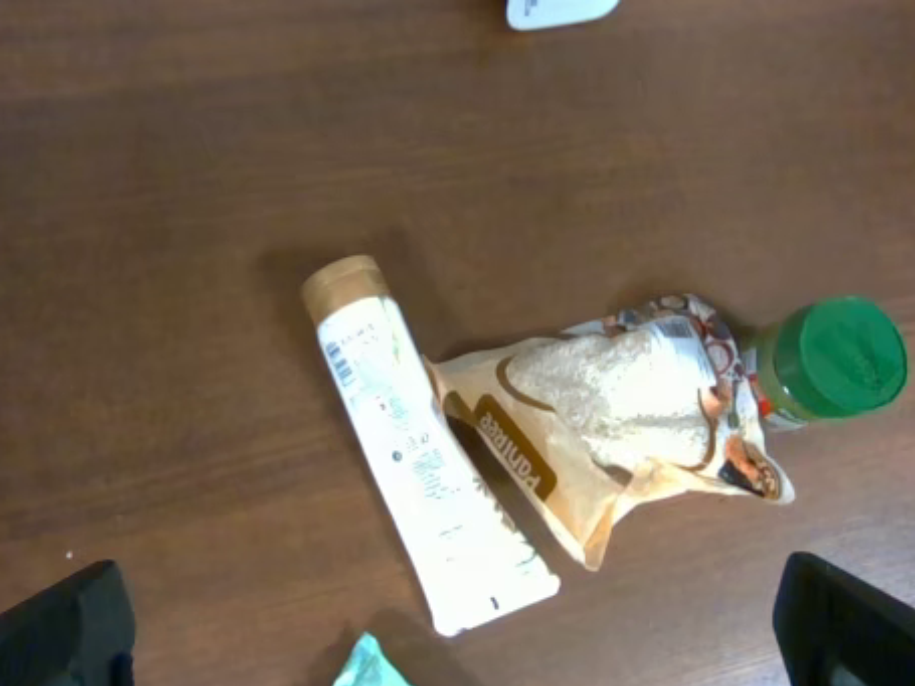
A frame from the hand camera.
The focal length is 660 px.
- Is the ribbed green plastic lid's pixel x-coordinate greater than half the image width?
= yes
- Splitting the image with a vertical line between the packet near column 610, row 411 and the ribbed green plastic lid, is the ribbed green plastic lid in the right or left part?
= right
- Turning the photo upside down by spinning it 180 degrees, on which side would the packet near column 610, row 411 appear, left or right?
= left
